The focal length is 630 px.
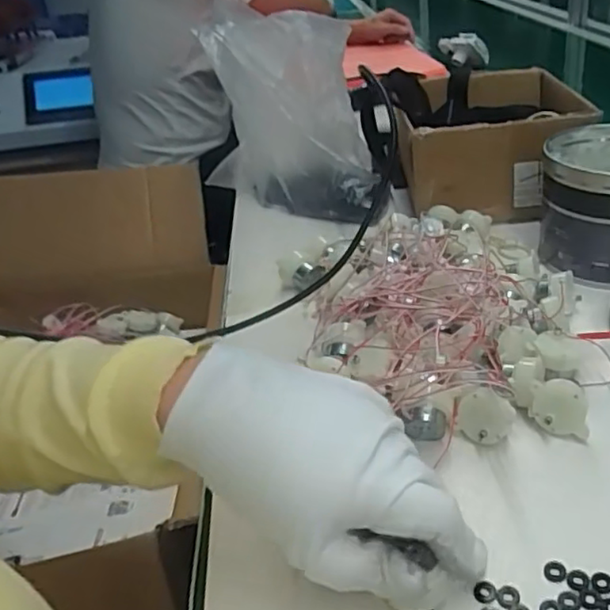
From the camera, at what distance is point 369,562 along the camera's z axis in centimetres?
27.6

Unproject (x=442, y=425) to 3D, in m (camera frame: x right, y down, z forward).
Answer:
(0.087, 0.074, 0.376)

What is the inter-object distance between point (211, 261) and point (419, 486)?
0.57m

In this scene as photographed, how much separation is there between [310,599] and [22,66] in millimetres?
1673

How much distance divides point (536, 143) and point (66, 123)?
51.80 inches

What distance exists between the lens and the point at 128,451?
306 millimetres

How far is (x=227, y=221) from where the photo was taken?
786 mm

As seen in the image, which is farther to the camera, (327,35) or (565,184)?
(327,35)

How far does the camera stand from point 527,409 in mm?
376

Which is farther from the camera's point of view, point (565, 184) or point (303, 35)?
point (303, 35)

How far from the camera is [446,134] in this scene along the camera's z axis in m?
0.56

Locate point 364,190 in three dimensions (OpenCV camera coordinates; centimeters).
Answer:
(6.7, -12.0, 65.3)

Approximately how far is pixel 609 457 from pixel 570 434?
1.01 inches

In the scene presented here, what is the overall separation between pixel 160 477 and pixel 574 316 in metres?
0.32

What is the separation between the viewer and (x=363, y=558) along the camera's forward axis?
0.28 meters

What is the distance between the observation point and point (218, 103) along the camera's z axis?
1.32m

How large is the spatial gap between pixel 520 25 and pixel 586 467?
1.76 m

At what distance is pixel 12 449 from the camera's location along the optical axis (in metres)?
0.36

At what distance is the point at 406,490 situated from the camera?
10.64 inches

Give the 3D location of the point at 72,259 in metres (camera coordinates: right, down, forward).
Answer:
(-0.268, -0.057, 0.825)

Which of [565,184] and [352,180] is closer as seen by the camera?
[565,184]
